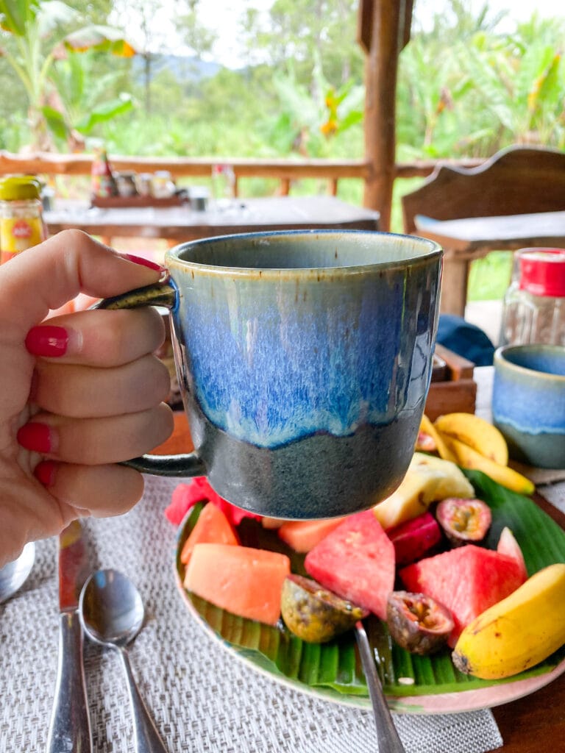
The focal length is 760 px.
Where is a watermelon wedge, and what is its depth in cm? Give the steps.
Position in the image: (464, 582)
Opposite edges: (405, 584), (523, 578)
Apparent size = √((523 − 405)² + (584 − 578)²) = 118 px
Physical size ≈ 6.3 cm
Distance from the camera = focal length × physical size ÷ apparent size = 760 × 6.3 ÷ 118 = 40.6 cm
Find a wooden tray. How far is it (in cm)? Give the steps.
Position in the image: (136, 201)
Opposite edges: (90, 201), (187, 201)
Apparent size = 187 − 90 = 97 px
Physical size ≈ 23.9 cm
Distance from the camera = focal length × physical size ÷ apparent size = 760 × 23.9 ÷ 97 = 187.3 cm
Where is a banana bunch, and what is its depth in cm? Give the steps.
Position in the image: (473, 447)
Opposite edges: (424, 417), (533, 484)
Apparent size = √((533 − 424)² + (484 − 417)²) = 128 px
Physical size ≈ 9.7 cm
Distance from the camera = focal length × physical size ÷ apparent size = 760 × 9.7 ÷ 128 = 57.6 cm
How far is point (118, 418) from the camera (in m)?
0.38
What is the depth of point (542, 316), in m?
0.76
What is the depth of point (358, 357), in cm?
30.5
